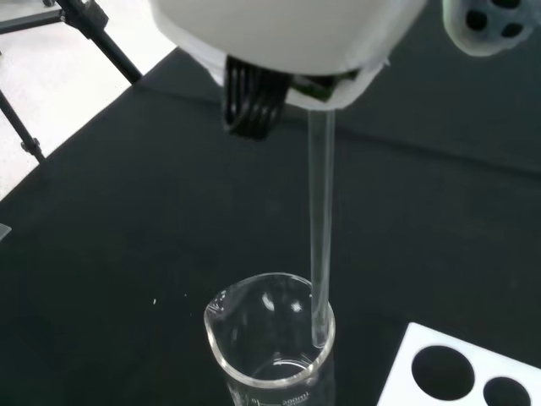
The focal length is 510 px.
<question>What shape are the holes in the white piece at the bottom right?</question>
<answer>The holes are round.</answer>
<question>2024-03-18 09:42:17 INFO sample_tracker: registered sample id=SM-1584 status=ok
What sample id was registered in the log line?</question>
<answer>SM-1584</answer>
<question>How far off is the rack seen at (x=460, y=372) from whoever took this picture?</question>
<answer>10.2 inches</answer>
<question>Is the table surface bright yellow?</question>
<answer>No, the table surface is black.</answer>
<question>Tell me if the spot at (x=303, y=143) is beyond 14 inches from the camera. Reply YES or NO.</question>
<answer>YES</answer>
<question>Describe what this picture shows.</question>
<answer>A clear rod or tube reaches down from a white gripper into a clear glass beaker on a black surface, with part of a white piece with round holes nearby.</answer>
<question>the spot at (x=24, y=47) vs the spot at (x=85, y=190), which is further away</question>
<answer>the spot at (x=24, y=47)</answer>
